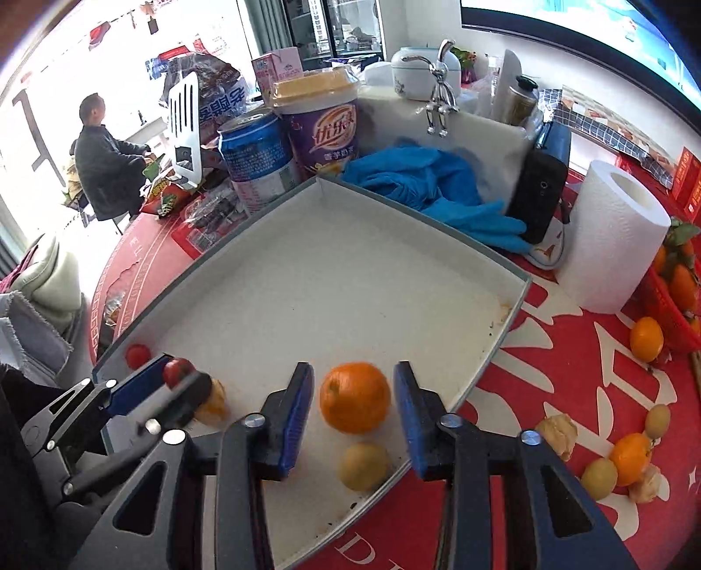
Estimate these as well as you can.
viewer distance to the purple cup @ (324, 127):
19.3 centimeters.
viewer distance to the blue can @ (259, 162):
19.4 centimeters.
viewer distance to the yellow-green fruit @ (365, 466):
10.9 centimeters.
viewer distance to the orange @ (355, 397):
11.6 centimeters.
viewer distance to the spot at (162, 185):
31.4 centimeters.
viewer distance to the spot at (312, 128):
19.2 centimeters.
